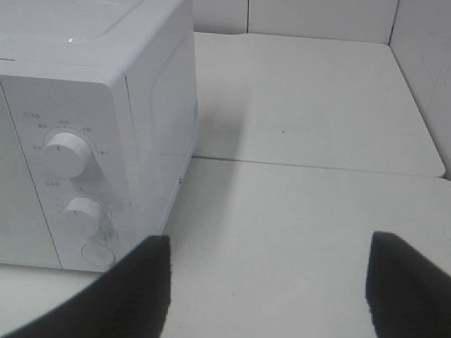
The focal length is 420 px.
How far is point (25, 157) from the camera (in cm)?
37.8
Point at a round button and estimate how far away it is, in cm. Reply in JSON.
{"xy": [65, 153], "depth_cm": 35.2}
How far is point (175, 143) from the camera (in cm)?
54.2
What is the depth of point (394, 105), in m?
0.840
